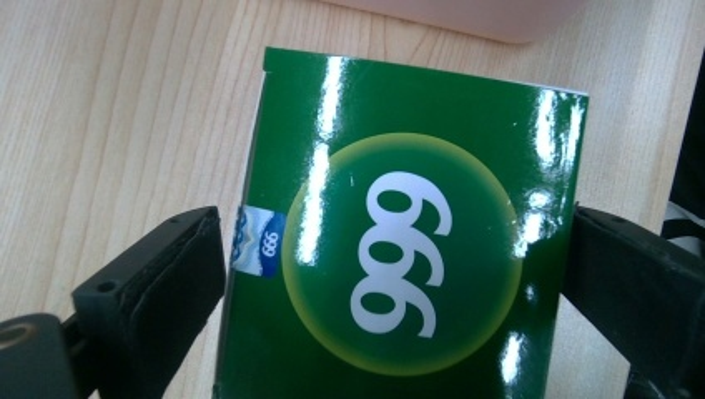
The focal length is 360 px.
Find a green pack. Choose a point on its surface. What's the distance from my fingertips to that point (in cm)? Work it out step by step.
Where the fingertips would meet: at (383, 223), depth ~ 11.4 cm
Green pack: at (399, 243), depth ~ 8.3 cm
Forward = object depth - fingertip depth = 8.3 - 11.4 = -3.1 cm
Right of the fingertips ~ 0.1 cm
Down from the fingertips ~ 0.3 cm
Straight-line distance = sqrt(forward**2 + right**2 + down**2) = sqrt((-3.1)**2 + 0.1**2 + 0.3**2) = 3.1 cm
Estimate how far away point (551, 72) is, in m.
0.156
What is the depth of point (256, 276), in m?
0.078
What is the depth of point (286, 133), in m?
0.081
